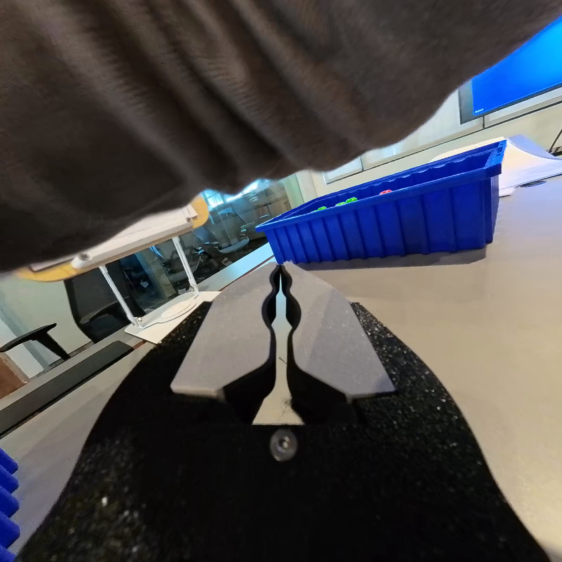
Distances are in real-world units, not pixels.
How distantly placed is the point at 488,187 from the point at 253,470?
0.365m

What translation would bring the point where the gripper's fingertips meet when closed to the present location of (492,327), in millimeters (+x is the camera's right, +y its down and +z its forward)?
(171, 47, 47)

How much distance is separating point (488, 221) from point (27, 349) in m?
4.033

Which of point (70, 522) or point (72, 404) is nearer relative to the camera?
point (70, 522)

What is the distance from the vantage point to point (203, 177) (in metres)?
0.090

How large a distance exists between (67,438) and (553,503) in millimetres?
376

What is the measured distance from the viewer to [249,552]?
0.122 feet

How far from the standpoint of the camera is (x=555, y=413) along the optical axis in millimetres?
126

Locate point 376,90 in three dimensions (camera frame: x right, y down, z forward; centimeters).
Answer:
(3.0, -5.9, 7.3)

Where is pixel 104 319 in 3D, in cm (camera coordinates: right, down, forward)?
(-108.7, 23.9, 145.4)

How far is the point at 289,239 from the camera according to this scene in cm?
50.4

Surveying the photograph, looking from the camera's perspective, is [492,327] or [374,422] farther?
[492,327]

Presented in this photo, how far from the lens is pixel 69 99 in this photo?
6.2cm

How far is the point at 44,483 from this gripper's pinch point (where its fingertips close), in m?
0.281

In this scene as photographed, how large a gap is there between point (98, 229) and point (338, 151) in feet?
0.316

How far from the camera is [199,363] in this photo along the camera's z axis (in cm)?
7.1

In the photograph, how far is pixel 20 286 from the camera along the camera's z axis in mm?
2671

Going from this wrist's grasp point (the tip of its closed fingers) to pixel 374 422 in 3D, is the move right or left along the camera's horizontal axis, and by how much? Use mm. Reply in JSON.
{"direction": "right", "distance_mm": 22}

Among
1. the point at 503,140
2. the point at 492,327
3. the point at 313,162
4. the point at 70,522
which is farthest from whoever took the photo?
the point at 503,140

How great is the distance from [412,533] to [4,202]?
12.0cm

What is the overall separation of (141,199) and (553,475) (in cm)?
21.0

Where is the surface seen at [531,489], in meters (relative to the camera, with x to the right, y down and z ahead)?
(0.111, 0.093, 0.105)

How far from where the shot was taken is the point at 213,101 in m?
0.078

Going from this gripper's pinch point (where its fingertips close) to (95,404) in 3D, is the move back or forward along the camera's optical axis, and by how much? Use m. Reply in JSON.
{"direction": "forward", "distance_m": 0.145}

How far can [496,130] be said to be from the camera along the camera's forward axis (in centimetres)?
285.2

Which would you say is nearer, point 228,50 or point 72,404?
point 228,50

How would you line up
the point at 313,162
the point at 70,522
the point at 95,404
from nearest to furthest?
1. the point at 70,522
2. the point at 313,162
3. the point at 95,404
